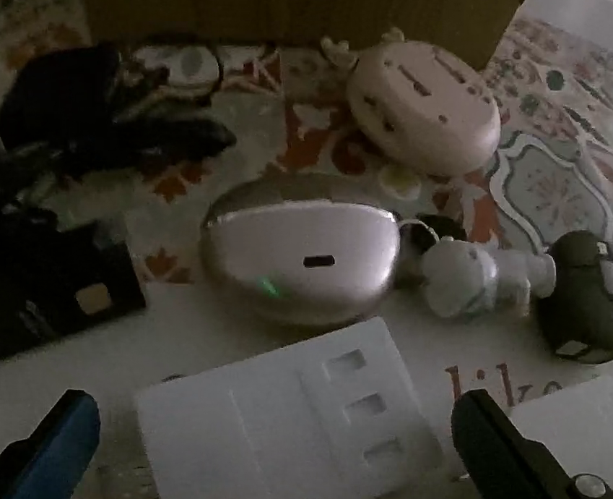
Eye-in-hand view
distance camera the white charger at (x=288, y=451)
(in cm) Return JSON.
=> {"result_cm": 10.3}
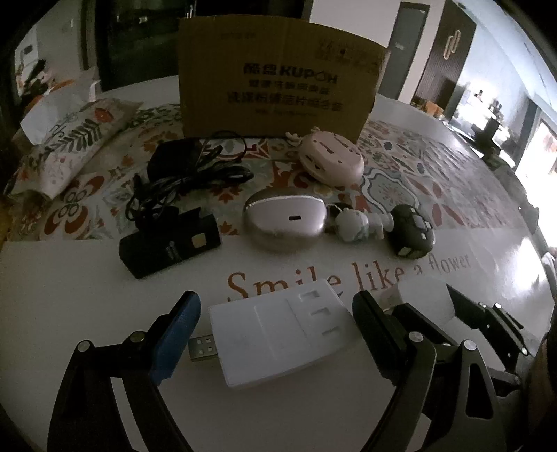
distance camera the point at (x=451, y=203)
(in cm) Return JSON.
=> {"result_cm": 24.0}
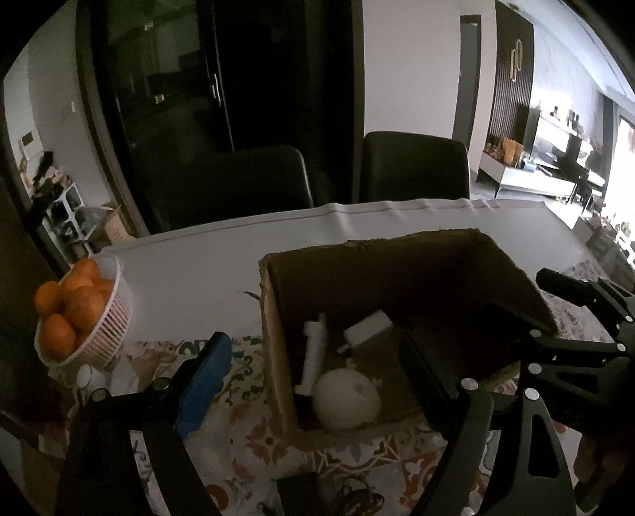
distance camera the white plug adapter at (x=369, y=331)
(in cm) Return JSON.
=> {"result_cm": 25.8}
